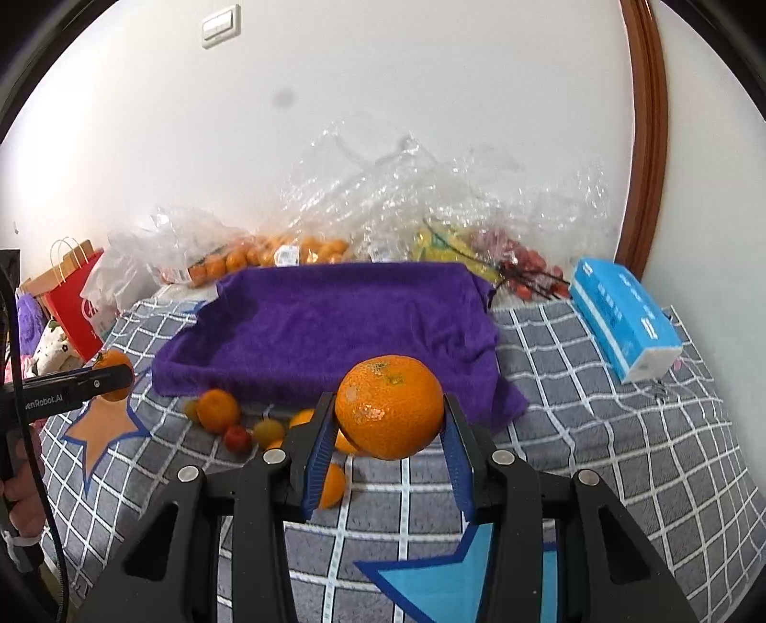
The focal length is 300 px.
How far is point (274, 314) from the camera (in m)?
0.36
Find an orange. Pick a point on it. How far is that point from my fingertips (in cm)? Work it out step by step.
Where the fingertips would meet: pixel (391, 407), depth ≈ 12.9 cm
Orange: pixel (389, 401), depth ≈ 9.7 cm
Ahead = object depth - fingertip depth = 9.7 - 12.9 = -3.2 cm
Right of the fingertips ≈ -0.1 cm
Down from the fingertips ≈ -1.1 cm
Total distance = sqrt(ahead^2 + right^2 + down^2) = sqrt((-3.2)^2 + (-0.1)^2 + (-1.1)^2) = 3.4 cm
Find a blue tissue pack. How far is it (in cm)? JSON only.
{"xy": [634, 334], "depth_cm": 21.5}
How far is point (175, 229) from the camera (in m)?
0.34
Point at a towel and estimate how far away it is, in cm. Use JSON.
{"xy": [280, 334], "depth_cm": 33.3}
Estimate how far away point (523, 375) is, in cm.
26.4
